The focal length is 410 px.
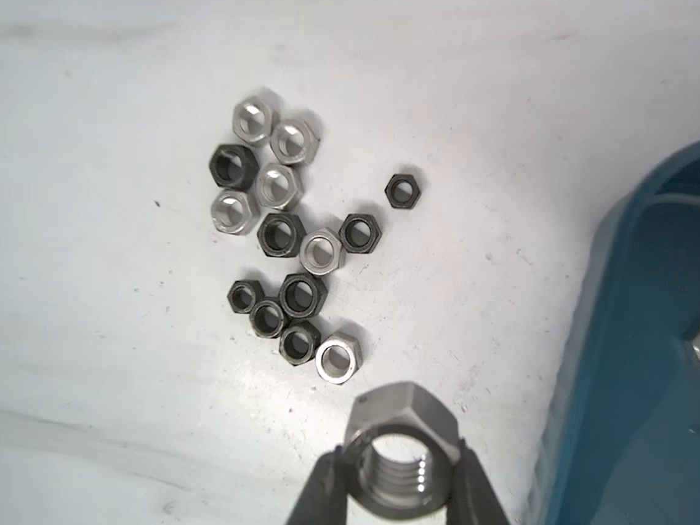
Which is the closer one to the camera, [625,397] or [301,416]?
[625,397]

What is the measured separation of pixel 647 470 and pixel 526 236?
126 mm

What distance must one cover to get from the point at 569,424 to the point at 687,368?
93 millimetres

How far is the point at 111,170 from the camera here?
27.5cm

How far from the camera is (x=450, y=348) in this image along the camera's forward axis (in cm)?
22.4

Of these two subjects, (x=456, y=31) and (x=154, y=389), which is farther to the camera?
(x=154, y=389)

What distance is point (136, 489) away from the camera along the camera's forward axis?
10.91 inches

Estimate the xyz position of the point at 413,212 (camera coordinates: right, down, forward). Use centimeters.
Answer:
(3.7, -2.6, 22.7)

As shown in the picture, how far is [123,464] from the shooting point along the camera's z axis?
27.9cm

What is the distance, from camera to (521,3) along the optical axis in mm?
208

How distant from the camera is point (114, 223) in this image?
27.6cm

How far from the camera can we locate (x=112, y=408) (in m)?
0.28

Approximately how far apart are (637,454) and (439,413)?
0.17m

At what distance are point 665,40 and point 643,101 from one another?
31 mm

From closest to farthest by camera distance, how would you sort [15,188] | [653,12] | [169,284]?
[653,12] → [169,284] → [15,188]

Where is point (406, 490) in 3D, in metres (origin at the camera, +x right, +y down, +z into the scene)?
(0.013, 0.046, 0.091)

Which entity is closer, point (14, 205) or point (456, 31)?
point (456, 31)

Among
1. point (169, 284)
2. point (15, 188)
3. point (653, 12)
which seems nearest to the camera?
point (653, 12)

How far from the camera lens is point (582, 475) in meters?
0.21

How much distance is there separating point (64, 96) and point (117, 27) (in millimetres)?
54

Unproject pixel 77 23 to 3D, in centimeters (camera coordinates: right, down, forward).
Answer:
(-16.9, -14.2, 27.9)

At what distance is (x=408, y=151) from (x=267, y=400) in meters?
0.16

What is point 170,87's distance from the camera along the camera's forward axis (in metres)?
0.26
